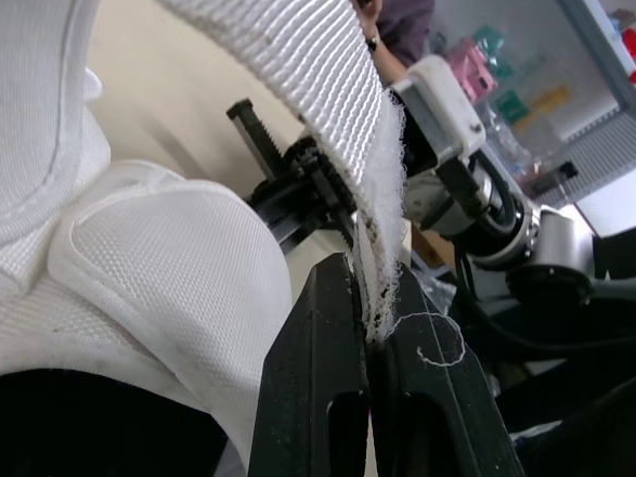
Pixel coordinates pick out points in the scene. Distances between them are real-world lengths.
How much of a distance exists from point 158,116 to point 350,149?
0.718 feet

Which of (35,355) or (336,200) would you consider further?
(336,200)

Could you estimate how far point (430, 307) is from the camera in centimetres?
7.0

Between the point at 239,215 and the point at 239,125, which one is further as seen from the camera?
the point at 239,125

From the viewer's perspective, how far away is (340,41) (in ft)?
0.218

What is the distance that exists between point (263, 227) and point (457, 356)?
10.4 cm

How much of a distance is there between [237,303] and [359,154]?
0.216 feet

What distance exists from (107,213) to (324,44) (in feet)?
0.264

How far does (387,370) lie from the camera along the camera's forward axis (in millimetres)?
62

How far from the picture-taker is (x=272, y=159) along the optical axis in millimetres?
232

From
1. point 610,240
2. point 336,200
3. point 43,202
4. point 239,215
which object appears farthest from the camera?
point 610,240

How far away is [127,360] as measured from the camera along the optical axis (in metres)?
0.097

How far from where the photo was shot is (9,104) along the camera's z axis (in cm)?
7.7

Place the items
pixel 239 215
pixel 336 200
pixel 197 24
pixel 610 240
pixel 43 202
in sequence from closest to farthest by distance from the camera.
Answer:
pixel 197 24
pixel 43 202
pixel 239 215
pixel 336 200
pixel 610 240

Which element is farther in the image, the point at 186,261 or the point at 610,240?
the point at 610,240

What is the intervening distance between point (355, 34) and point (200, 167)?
0.201m

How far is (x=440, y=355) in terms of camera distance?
0.062 metres

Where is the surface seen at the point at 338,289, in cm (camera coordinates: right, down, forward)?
(0.3, 0.9, 7.2)

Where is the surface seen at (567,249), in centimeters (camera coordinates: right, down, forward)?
(19.5, 0.9, 33.2)

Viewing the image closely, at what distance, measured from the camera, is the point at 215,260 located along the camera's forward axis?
12.1 cm

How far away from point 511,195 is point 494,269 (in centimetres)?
6.9

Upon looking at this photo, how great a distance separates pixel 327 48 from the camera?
0.209 ft

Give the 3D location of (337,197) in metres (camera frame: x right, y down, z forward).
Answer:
(0.010, -0.021, 0.218)
